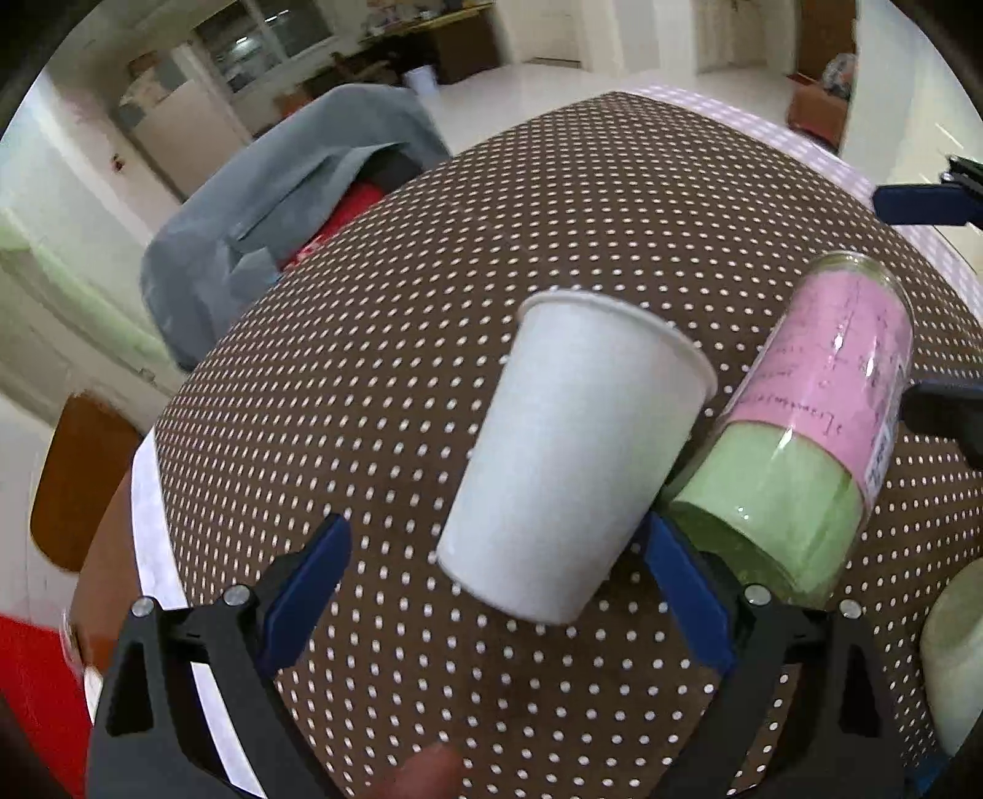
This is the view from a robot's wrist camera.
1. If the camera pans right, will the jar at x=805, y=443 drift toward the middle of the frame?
Yes
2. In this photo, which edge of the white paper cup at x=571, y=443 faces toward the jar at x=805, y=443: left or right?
Right
